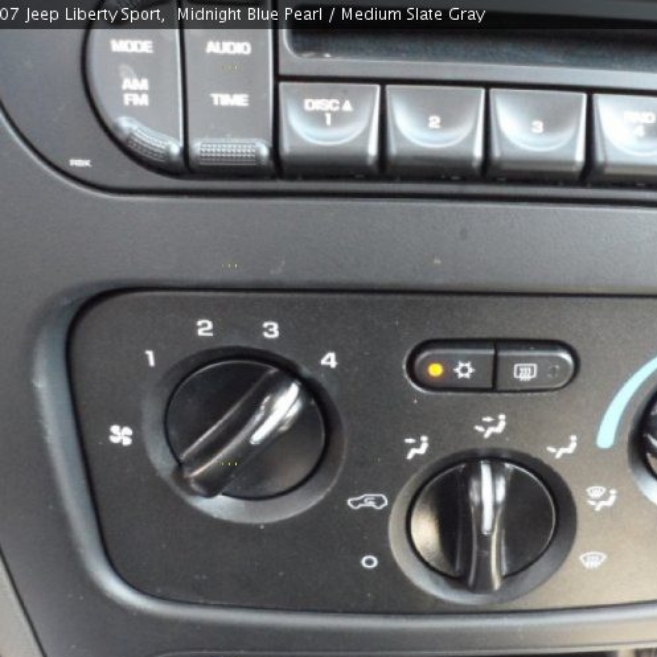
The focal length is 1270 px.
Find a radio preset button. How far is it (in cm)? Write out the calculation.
Location: (329, 128)
Endpoints: (280, 122), (378, 135)
Span in pixels = √((378 − 280)² + (135 − 122)²) = 99 px
Actual span ≈ 2.1 cm
Distance = focal length × actual span / span in pixels = 1270 × 2.1 / 99 = 26.9 cm
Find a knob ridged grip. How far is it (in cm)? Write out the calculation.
Location: (245, 430)
Endpoints: (167, 421), (324, 440)
Span in pixels = √((324 − 167)² + (440 − 421)²) = 158 px
Actual span ≈ 3.8 cm
Distance = focal length × actual span / span in pixels = 1270 × 3.8 / 158 = 30.5 cm
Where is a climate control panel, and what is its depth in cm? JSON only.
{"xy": [460, 444], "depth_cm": 30.9}
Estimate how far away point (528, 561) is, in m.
0.327
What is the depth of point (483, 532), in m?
0.306
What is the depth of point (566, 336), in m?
0.301
